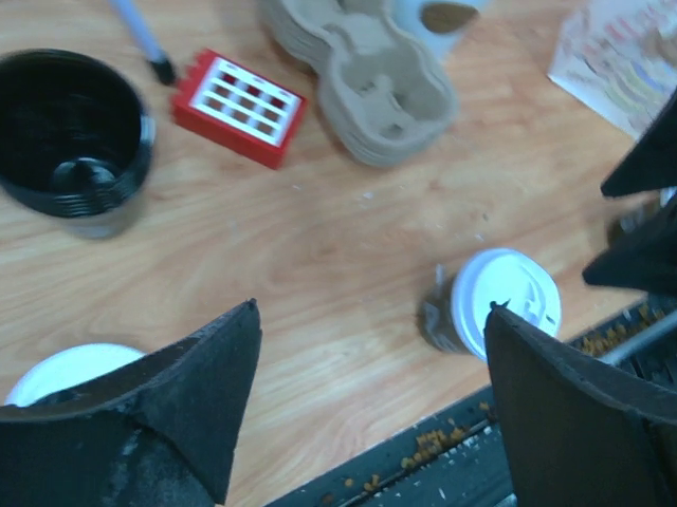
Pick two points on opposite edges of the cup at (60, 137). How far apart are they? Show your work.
True size ≈ 9.0 cm
Edges: (22, 203), (103, 63)
Apparent size = √((103 - 22)² + (203 - 63)²) = 162 px
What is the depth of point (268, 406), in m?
0.362
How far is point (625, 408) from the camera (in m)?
0.069
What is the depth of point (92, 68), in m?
0.257
